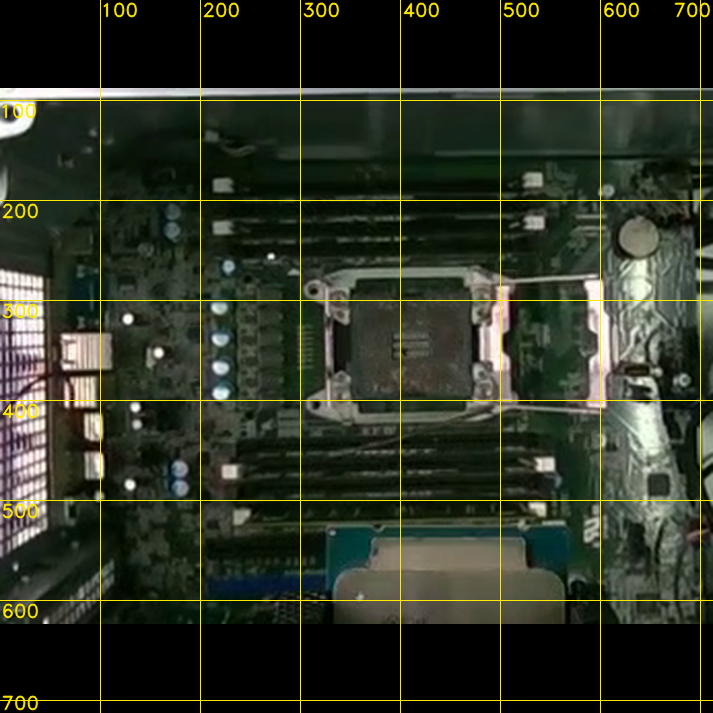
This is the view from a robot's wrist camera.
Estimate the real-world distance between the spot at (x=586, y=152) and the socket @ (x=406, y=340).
127 millimetres
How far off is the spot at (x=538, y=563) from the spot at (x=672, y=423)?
273 millimetres
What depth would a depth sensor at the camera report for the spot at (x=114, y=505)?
405 millimetres
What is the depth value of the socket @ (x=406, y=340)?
400 millimetres
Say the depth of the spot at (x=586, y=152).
388 millimetres
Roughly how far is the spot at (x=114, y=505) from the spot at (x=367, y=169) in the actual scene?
204 millimetres
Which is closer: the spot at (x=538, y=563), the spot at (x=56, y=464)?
the spot at (x=538, y=563)
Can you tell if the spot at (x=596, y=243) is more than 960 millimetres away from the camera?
no
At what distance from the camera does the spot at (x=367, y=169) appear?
397 millimetres
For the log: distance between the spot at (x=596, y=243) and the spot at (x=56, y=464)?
275 millimetres
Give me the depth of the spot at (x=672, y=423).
402 millimetres
